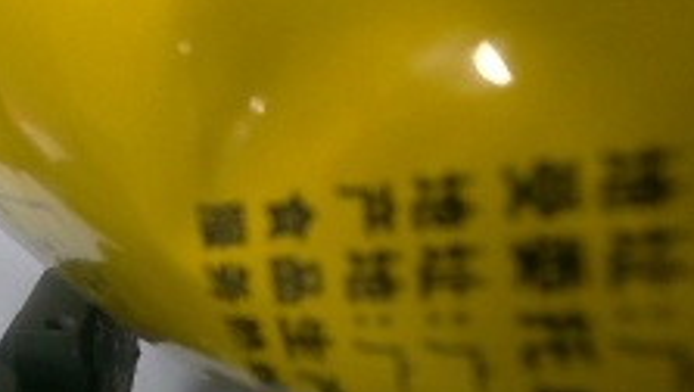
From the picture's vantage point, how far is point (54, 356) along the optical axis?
0.067m

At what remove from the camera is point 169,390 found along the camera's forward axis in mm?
116

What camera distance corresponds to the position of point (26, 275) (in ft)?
0.422

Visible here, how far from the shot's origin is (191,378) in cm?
11.8

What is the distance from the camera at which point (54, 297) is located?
75 millimetres

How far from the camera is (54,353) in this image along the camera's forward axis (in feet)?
0.218
